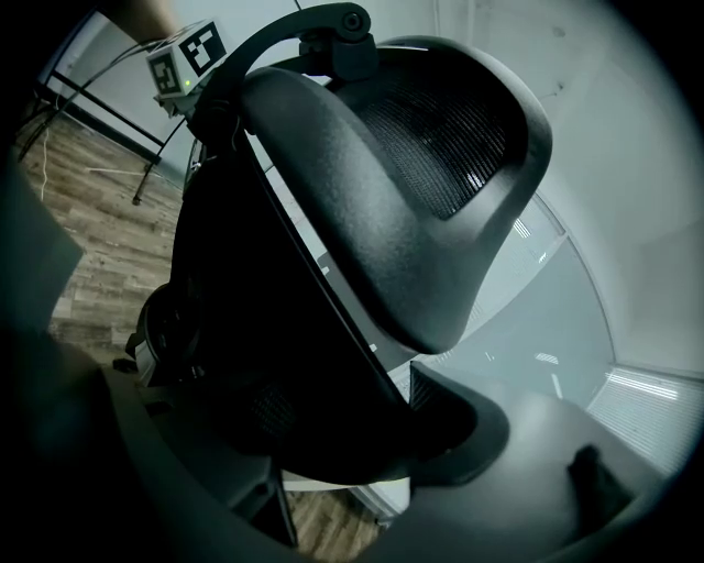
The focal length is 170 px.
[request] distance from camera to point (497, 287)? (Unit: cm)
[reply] 80.7
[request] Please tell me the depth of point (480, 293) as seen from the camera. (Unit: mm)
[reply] 832
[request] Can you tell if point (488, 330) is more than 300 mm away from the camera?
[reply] yes
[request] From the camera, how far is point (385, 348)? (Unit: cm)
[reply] 89.1
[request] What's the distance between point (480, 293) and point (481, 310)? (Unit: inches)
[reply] 4.0
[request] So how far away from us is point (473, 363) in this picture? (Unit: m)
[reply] 0.774
